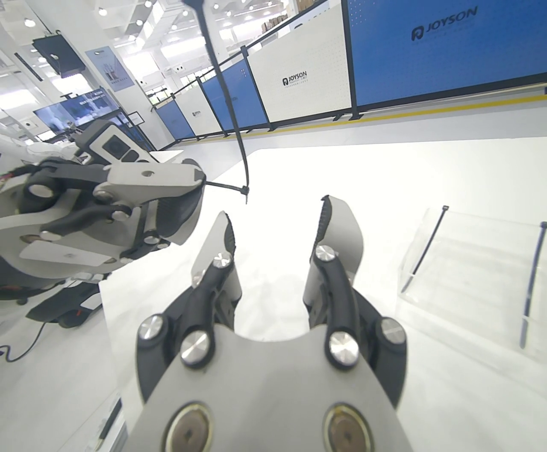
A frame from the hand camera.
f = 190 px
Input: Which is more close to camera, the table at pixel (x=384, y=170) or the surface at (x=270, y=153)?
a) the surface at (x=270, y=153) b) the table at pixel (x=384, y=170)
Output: b) the table at pixel (x=384, y=170)
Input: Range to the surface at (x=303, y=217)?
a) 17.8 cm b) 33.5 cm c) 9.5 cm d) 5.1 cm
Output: b) 33.5 cm
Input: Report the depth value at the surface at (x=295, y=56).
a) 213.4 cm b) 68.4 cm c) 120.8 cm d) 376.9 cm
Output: a) 213.4 cm
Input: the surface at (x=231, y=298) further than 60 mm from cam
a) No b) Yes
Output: b) Yes
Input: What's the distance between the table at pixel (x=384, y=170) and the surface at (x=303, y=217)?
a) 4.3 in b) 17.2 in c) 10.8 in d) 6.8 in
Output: d) 6.8 in
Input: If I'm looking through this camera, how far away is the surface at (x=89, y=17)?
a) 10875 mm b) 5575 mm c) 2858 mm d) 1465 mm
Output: c) 2858 mm
